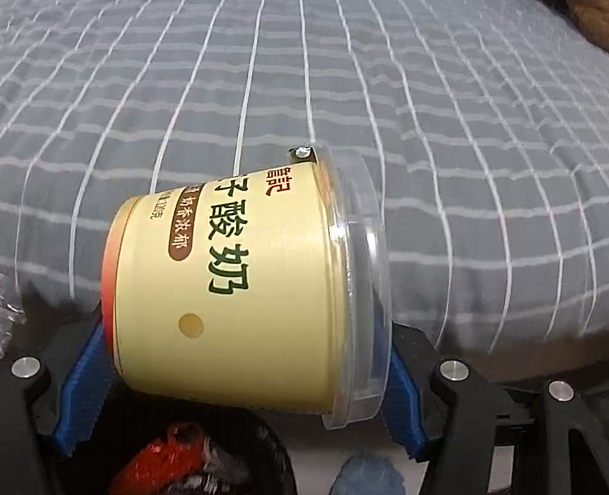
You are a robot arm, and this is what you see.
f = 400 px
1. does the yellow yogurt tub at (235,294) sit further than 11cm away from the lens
no
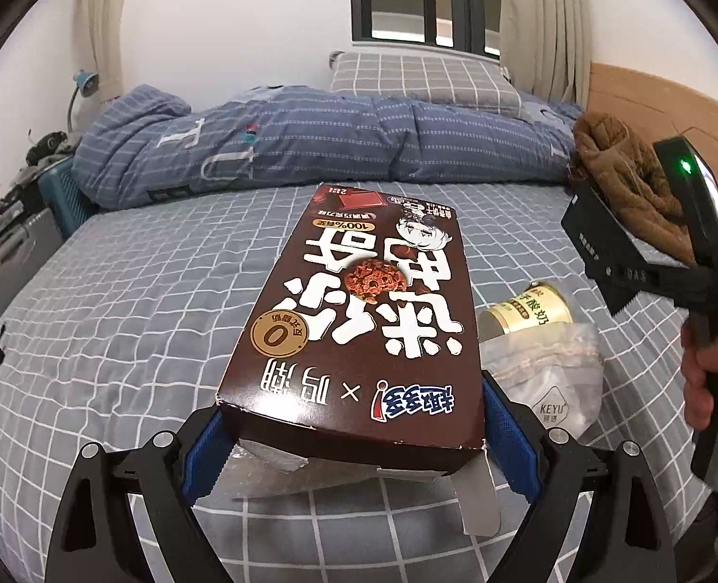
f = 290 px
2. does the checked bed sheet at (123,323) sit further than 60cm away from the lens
no
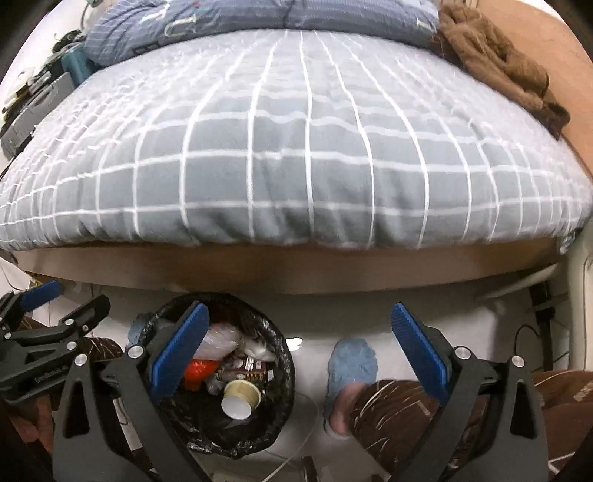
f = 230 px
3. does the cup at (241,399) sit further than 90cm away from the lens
no
